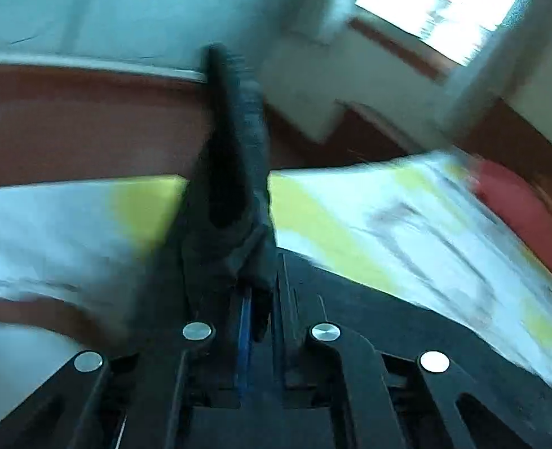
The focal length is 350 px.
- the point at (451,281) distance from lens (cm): 46
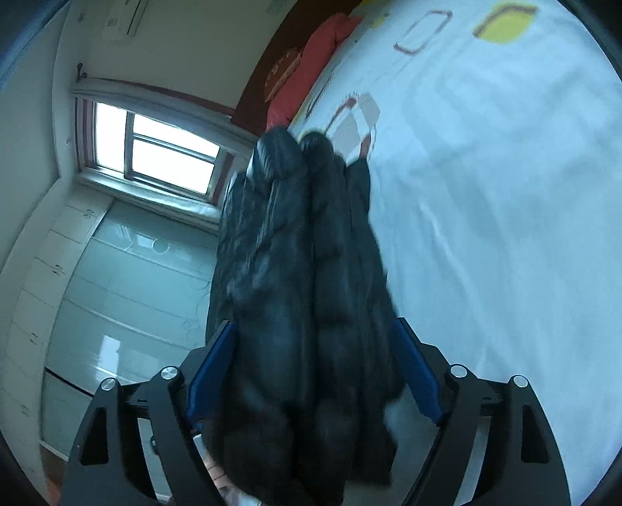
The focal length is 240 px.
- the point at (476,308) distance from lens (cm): 9
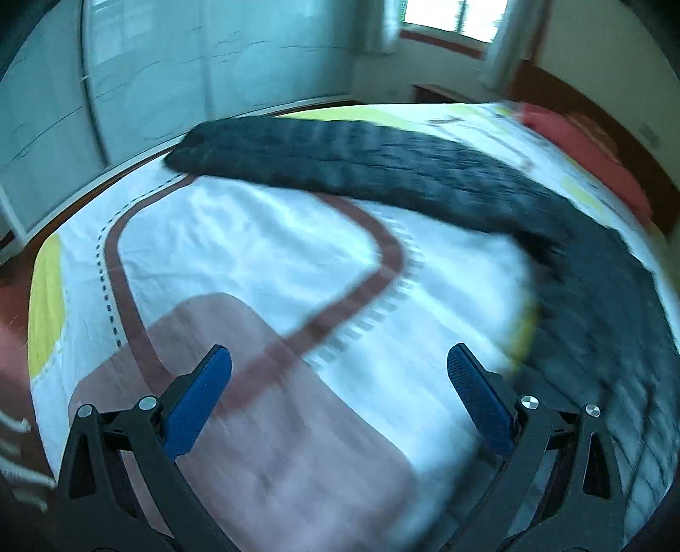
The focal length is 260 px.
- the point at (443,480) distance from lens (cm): 10
